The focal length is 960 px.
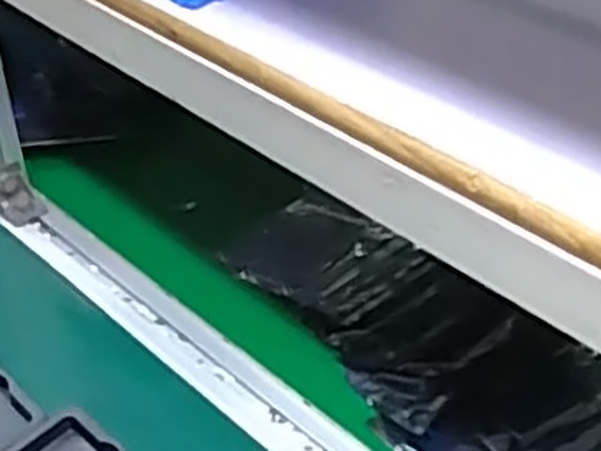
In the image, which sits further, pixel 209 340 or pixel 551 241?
pixel 209 340

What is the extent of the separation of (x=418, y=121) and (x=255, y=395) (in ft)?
0.77

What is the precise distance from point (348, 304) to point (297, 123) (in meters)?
0.20

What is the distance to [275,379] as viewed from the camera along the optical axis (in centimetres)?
62.4

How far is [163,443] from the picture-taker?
0.58 m

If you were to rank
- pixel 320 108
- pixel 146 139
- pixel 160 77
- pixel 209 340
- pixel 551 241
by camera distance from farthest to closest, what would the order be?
pixel 146 139 → pixel 209 340 → pixel 160 77 → pixel 320 108 → pixel 551 241

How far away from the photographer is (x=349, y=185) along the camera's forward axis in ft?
1.53

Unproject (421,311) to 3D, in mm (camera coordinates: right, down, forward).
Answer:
(76, 54, 608)

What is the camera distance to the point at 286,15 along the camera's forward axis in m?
0.52

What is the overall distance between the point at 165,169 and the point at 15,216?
0.12m

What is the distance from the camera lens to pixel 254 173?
2.507ft

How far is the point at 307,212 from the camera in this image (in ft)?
2.40

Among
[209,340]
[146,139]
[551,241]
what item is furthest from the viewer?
[146,139]

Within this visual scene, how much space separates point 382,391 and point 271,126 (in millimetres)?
199

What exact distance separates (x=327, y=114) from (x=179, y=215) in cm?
32.0

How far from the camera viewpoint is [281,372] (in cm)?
63.7

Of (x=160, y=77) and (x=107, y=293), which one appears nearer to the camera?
(x=160, y=77)

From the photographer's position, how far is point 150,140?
794 mm

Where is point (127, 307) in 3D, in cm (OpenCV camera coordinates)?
(-12.1, 5.7, 68.2)

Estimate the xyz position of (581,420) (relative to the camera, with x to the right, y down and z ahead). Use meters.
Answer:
(0.163, 0.112, 0.566)

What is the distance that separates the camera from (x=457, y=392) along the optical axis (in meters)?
0.56

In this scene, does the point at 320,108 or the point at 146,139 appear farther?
the point at 146,139

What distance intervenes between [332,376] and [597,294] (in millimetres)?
264
